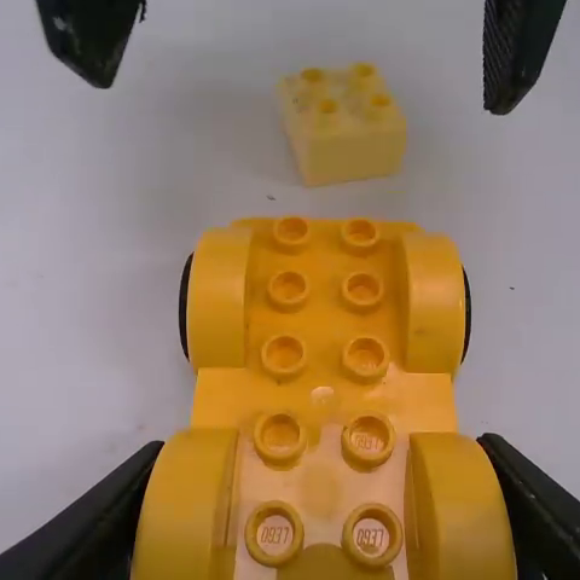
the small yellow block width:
3.6 cm
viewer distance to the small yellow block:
13.7 cm
